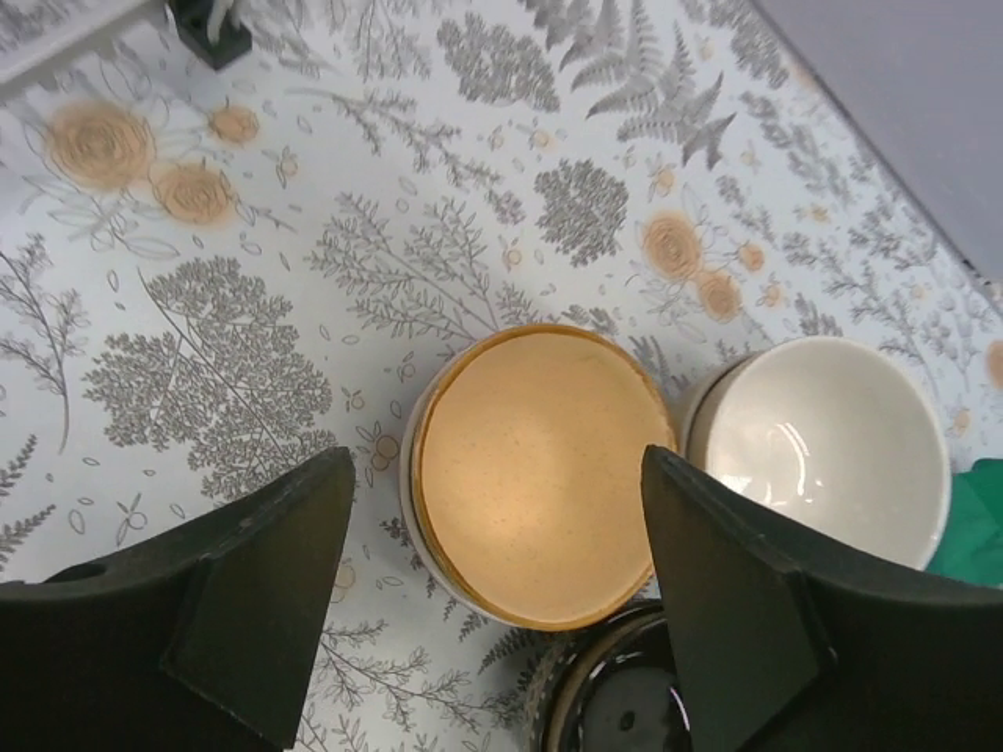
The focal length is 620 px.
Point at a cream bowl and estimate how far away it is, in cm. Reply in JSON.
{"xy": [823, 447], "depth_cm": 29.8}
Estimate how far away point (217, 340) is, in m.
0.265
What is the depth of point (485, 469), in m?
0.226
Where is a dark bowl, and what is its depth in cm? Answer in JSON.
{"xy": [619, 713], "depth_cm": 25.5}
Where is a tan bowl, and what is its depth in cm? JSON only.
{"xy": [533, 472], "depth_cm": 23.4}
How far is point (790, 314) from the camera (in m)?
0.380
